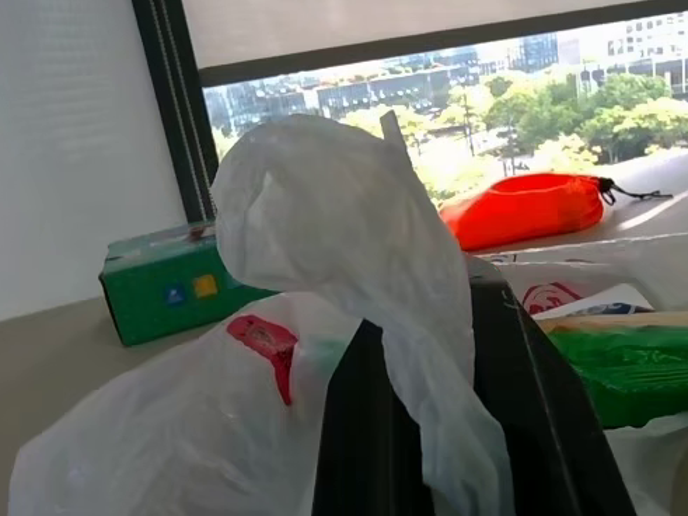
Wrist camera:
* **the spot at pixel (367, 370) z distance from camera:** 6.6 cm
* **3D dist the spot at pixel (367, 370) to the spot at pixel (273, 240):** 2.2 cm
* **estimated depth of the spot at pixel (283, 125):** 8.0 cm
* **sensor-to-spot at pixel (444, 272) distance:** 7.1 cm
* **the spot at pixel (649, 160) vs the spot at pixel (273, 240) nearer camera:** The spot at pixel (273, 240)
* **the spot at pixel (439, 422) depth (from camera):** 6.1 cm
